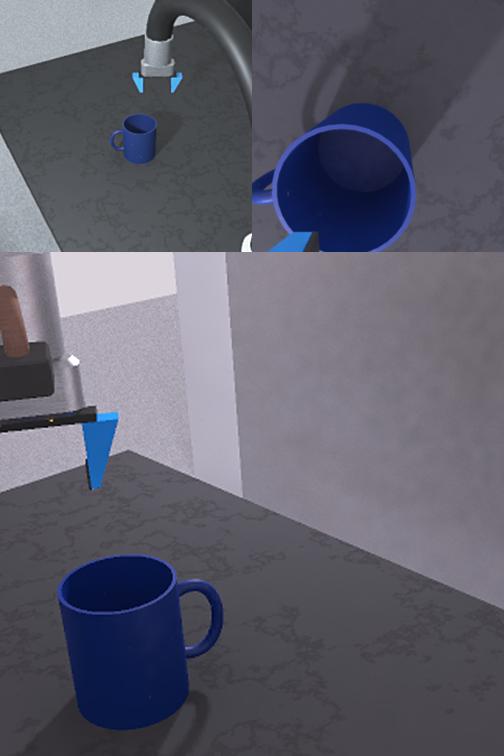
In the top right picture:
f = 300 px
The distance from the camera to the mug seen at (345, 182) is 30.1 cm.
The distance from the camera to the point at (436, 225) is 30.8 cm.
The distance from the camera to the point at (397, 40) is 27.4 cm.
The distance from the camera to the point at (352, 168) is 29.7 cm.
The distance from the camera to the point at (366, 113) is 23.1 cm.
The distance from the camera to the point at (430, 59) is 27.5 cm.
